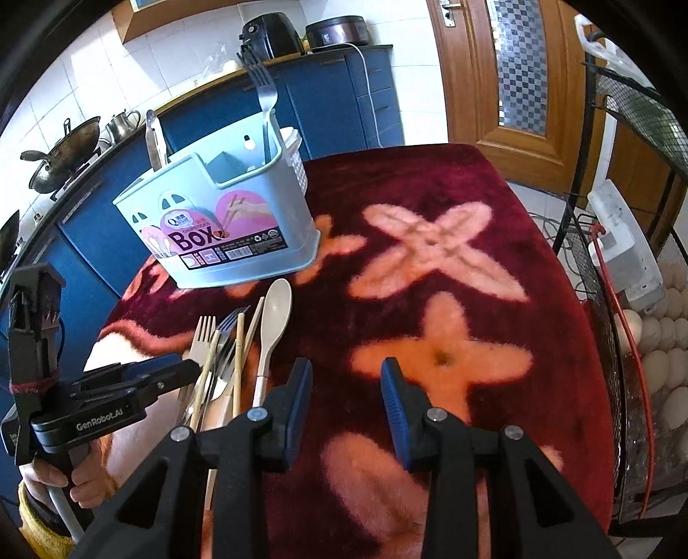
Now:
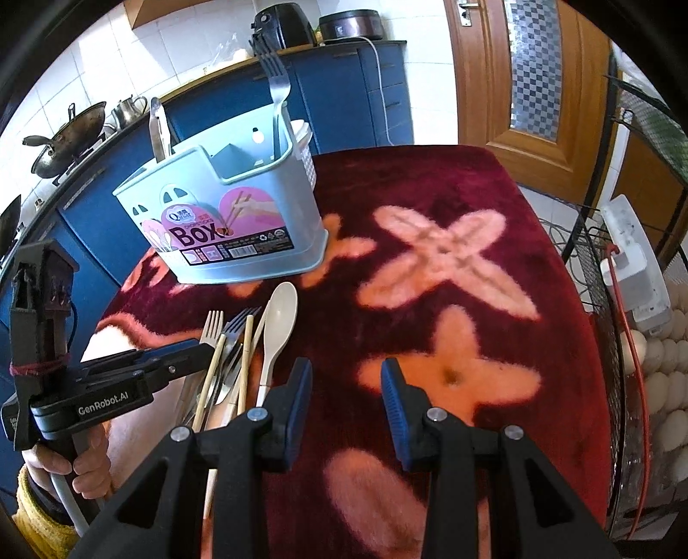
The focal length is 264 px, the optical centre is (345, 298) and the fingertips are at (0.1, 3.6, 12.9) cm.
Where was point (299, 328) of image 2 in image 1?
[294, 323]
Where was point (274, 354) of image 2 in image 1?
[271, 347]
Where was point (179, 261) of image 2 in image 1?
[178, 266]
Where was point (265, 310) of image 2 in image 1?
[258, 307]
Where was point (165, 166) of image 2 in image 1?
[162, 174]
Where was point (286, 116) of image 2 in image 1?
[275, 123]
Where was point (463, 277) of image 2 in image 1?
[451, 265]
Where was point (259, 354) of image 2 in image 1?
[255, 347]
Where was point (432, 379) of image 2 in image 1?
[423, 362]
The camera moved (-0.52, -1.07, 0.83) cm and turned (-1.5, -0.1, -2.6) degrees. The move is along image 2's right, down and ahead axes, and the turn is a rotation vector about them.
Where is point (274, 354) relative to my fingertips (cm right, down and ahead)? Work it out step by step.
Match in image 1: (271, 347)
Lens distortion: small
With the camera's turn undone = (271, 347) rotated by (1.5, 0.1, 2.6) degrees = (270, 336)
Shift in y = 336 - 354 = -18 px
Pixels from centre = 336 - 298 = 38 px
Depth = (focal length * move down - pixels from centre * move ahead) / shift = (264 * (-1.07) - 38 * 0.83) / (-18) = (-282.48 - 31.54) / (-18) = -314.02 / (-18) = 17.4 cm
Right of the camera ≈ -4.8 cm
Down from the camera ≈ 3.9 cm
From the fingertips = (right, down, depth) - fingertips = (-4.8, 3.9, 17.4) - (0.1, 3.6, 12.9) = (-4.9, 0.3, 4.5) cm
Between the fingers? no
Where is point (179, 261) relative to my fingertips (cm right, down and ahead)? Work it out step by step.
Match in image 1: (178, 266)
Lens distortion: large, but it mostly cancels out here
With the camera's turn undone = (178, 266) rotated by (1.5, 0.1, 2.6) degrees = (180, 251)
Shift in y = 251 - 261 = -10 px
Pixels from centre = 251 - 298 = -47 px
Depth = (focal length * move down - pixels from centre * move ahead) / shift = (264 * (-1.07) - (-47) * 0.83) / (-10) = (-282.48 - (-39.01)) / (-10) = -243.47 / (-10) = 24.3 cm
Right of the camera ≈ -17.9 cm
Down from the camera ≈ -4.0 cm
From the fingertips = (right, down, depth) - fingertips = (-17.9, -4.0, 24.3) - (0.1, 3.6, 12.9) = (-18.0, -7.6, 11.4) cm
Between the fingers? no
